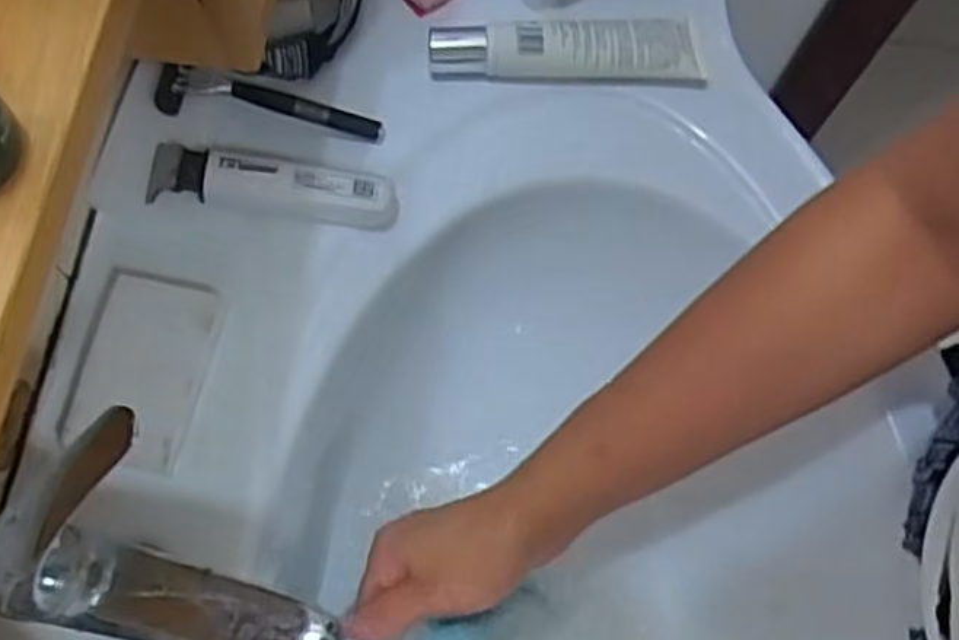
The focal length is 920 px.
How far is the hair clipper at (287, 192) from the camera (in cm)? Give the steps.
Edge pixels: (149, 171), (397, 201)
Actual size ≈ 15.1 cm
Size in the image = √((397 − 149)² + (201 − 171)²) = 250 px
Distance = focal length × actual size / size in the image = 920 × 15.1 / 250 = 55.6 cm
